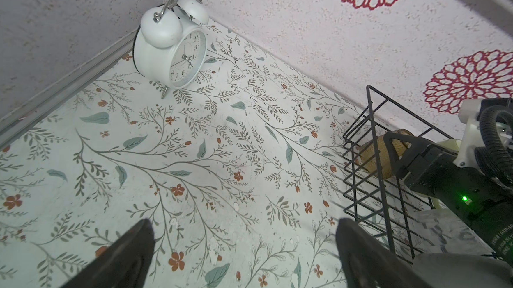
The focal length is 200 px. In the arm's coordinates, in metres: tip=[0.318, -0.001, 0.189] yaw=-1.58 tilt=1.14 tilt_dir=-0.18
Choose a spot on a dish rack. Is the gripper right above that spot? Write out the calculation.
Dish rack: pixel (395, 200)
Going straight down, the gripper lands at: (196, 254)
Offset right in the image ≈ 0.372 m
Offset up in the image ≈ 0.092 m
Image right, in the arm's axes = (cos(yaw), sin(yaw)) = (cos(-1.58), sin(-1.58)) = (-0.009, -1.000)
Image up, in the arm's axes = (-sin(yaw), cos(yaw)) = (1.000, -0.009)
Move = offset right * image right + offset up * image up = 0.372 * (-0.009, -1.000) + 0.092 * (1.000, -0.009) = (0.089, -0.373) m
Goal = tip + move = (0.318, -0.001) + (0.089, -0.373) = (0.407, -0.374) m
Length of the move = sqrt(0.089^2 + (-0.373)^2) = 0.383 m
Lined up (within 0.02 m)? 0.383 >= 0.02, so no
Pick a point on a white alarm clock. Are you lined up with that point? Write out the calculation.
White alarm clock: pixel (170, 39)
Going straight down, the gripper lands at: (196, 254)
Offset right in the image ≈ -0.083 m
Offset up in the image ≈ 0.203 m
Image right, in the arm's axes = (cos(yaw), sin(yaw)) = (cos(-1.58), sin(-1.58)) = (-0.009, -1.000)
Image up, in the arm's axes = (-sin(yaw), cos(yaw)) = (1.000, -0.009)
Move = offset right * image right + offset up * image up = -0.083 * (-0.009, -1.000) + 0.203 * (1.000, -0.009) = (0.204, 0.081) m
Goal = tip + move = (0.318, -0.001) + (0.204, 0.081) = (0.522, 0.080) m
Length of the move = sqrt(0.204^2 + 0.081^2) = 0.219 m
Lined up (within 0.02 m)? 0.219 >= 0.02, so no
